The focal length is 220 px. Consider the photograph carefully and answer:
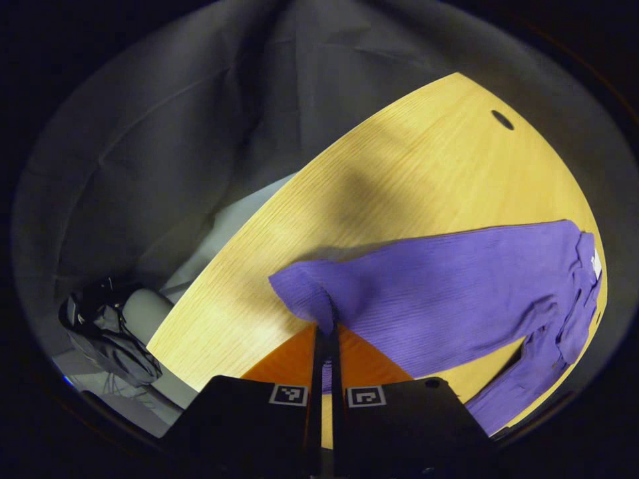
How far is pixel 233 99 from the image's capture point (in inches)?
16.87

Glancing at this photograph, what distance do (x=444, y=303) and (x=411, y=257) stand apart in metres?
0.05

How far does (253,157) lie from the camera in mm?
683

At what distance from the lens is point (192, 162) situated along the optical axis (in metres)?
0.47

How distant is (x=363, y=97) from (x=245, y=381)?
2.413ft

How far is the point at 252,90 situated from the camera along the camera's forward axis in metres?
0.45

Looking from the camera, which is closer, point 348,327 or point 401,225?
point 348,327

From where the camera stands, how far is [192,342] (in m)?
0.12

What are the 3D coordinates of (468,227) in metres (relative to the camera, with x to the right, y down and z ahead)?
(0.131, -0.012, 0.154)

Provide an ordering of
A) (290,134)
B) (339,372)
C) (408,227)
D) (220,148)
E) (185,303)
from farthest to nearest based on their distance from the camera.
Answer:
(290,134), (220,148), (408,227), (185,303), (339,372)

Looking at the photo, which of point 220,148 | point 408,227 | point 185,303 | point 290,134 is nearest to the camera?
point 185,303

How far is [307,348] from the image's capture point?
9.5 cm

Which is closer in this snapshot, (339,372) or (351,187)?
(339,372)

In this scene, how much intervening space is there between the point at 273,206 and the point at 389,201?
89 millimetres

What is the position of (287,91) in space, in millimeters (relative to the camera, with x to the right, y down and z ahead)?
(-113, -556, 536)

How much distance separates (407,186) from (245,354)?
0.639 feet

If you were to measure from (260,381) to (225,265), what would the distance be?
0.10 metres

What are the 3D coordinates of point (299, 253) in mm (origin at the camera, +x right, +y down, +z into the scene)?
(-14, 11, 142)

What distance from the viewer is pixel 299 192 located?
15.3 cm

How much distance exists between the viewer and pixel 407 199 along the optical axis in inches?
6.34

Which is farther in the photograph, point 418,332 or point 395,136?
point 395,136

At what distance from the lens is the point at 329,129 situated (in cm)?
63.9

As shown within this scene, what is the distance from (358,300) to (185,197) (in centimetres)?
61.2
